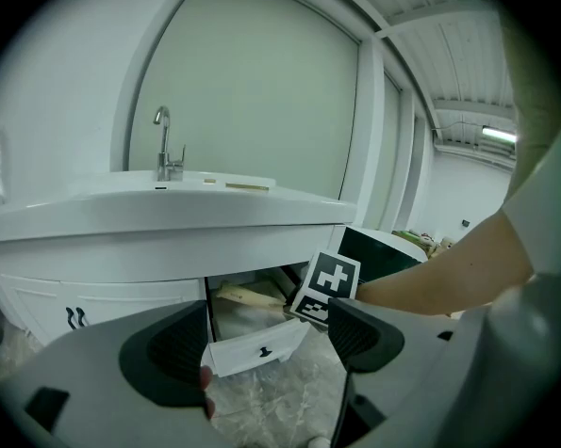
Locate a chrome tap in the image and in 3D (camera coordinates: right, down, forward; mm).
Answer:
[163, 145], at (-414, -289, 387)

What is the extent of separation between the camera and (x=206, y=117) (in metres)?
0.569

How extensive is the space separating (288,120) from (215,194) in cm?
86.9

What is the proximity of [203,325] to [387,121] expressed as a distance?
2.143m

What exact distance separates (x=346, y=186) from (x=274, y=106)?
2.802 ft

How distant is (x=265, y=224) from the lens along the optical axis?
217 mm

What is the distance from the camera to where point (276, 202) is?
0.702 ft

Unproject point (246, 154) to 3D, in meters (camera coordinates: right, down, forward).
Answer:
(-0.184, -0.384, 0.734)

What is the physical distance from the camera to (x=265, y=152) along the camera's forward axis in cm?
78.3

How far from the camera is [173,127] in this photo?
20.04 inches

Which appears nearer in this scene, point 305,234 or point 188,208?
point 188,208

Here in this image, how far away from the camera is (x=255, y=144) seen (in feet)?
2.427

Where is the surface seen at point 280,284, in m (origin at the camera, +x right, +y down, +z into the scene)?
(0.001, 0.234, 0.520)

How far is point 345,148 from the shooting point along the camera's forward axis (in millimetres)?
1076

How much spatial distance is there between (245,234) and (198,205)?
0.269ft

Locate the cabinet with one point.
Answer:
(99,296)

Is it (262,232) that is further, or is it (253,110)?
(253,110)

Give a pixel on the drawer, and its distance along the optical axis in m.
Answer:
[252, 352], 0.280 m

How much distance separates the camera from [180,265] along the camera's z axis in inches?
7.00

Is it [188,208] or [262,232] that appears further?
[262,232]
